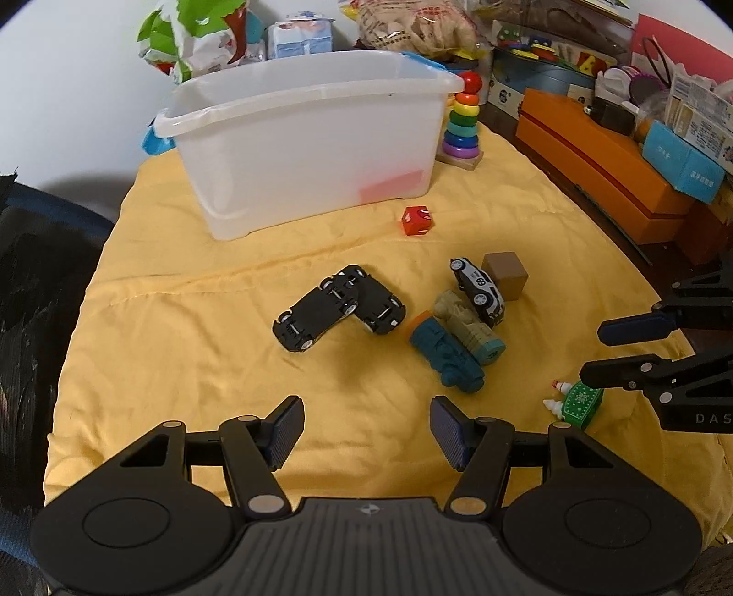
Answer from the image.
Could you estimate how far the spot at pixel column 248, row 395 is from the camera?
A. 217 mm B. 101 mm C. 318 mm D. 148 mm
A. 217 mm
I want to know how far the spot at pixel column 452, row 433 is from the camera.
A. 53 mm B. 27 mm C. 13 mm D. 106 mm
D. 106 mm
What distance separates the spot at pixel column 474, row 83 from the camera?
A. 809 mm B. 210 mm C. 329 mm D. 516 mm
C. 329 mm
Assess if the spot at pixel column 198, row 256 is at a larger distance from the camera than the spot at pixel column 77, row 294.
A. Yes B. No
B. No
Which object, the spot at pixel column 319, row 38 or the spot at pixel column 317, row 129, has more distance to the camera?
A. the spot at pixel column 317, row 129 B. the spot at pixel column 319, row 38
B. the spot at pixel column 319, row 38
